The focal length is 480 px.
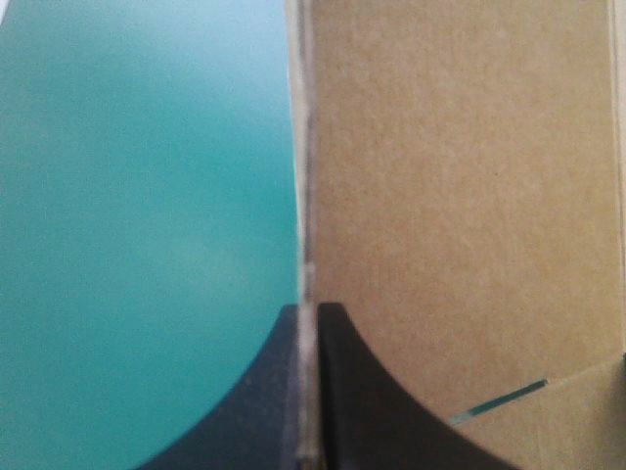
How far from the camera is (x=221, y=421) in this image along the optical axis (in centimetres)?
7.0

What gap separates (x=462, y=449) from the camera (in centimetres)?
6.1

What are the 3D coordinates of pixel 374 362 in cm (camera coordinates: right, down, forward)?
(1.2, 2.8, 8.8)

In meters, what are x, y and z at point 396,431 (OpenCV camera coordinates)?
(0.012, 0.030, 0.066)

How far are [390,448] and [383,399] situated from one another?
14 millimetres

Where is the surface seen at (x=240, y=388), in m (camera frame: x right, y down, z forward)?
(-0.011, 0.029, 0.080)

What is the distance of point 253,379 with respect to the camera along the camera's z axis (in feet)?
0.271

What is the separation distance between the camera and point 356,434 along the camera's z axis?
0.216 ft

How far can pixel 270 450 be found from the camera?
6.2cm

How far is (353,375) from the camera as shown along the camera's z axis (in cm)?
8.3

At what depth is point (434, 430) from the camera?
0.067 meters

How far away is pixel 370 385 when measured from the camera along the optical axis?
0.080 m

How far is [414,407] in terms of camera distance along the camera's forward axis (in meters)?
0.073

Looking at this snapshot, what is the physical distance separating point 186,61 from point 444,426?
0.316 meters

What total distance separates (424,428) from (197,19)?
0.326 m
